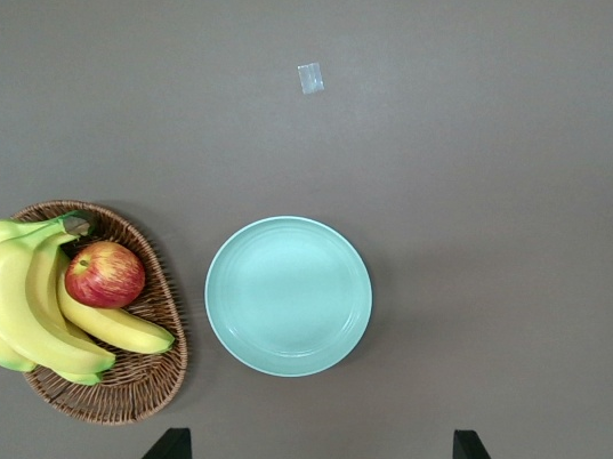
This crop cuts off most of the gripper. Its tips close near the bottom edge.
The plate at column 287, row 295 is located 15 in from the end effector's fingertips.
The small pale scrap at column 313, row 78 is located 17 in from the end effector's fingertips.
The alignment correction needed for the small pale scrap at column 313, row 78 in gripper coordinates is 1 in left and 10 in up.
